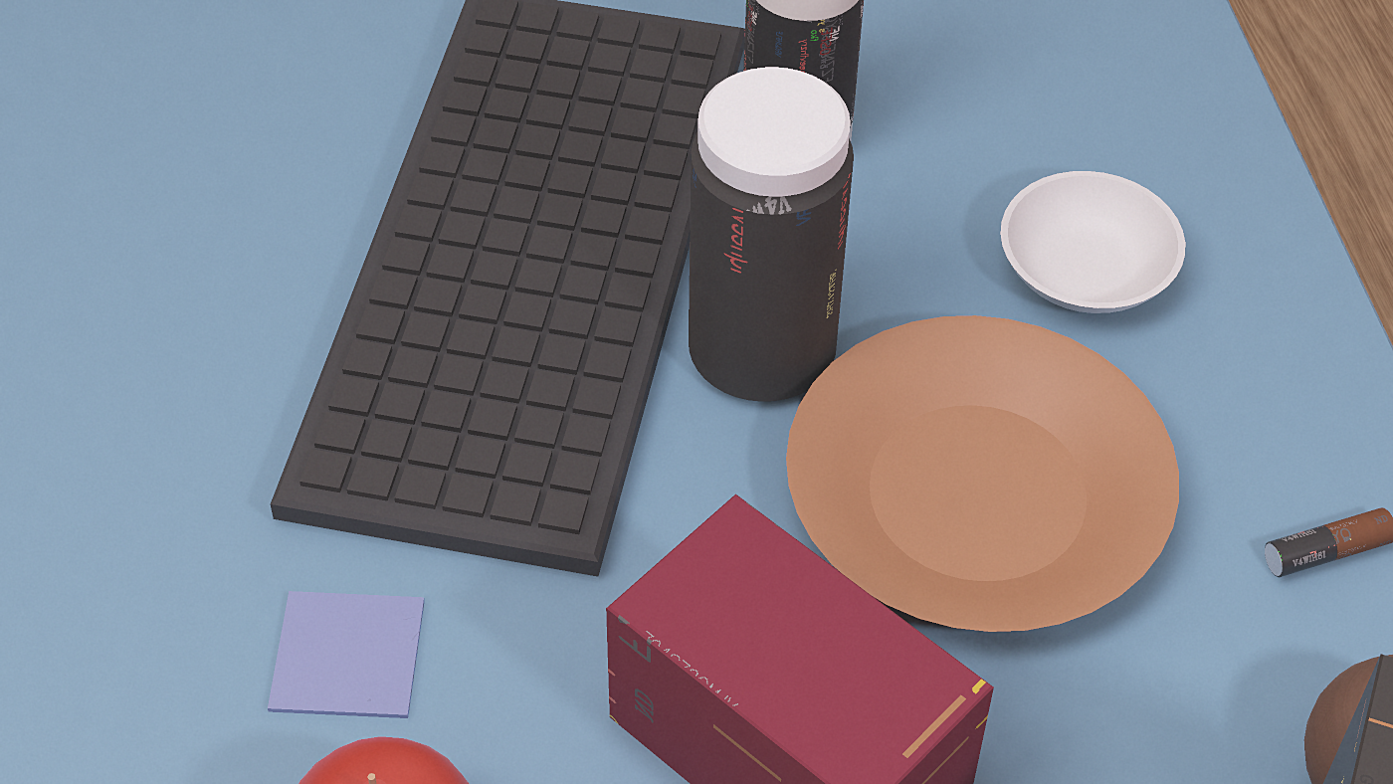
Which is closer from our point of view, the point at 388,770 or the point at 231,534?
the point at 388,770

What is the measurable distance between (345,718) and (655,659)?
0.13m

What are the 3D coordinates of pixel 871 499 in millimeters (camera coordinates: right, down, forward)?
(69, 42, 937)

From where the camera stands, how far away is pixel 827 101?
0.89m

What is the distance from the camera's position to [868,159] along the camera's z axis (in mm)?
1057

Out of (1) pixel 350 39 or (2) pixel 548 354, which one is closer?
(2) pixel 548 354

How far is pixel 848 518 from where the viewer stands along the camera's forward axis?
0.92 meters

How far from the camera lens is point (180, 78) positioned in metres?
1.08

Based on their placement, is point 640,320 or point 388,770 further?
point 640,320

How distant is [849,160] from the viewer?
35.11 inches

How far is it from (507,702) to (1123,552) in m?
0.24

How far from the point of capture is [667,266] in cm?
99.8

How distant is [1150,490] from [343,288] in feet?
1.13

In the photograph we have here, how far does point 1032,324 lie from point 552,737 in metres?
0.26

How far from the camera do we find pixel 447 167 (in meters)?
1.03

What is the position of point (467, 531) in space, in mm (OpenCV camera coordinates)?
(-88, 54, 913)

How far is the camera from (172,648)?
895 mm
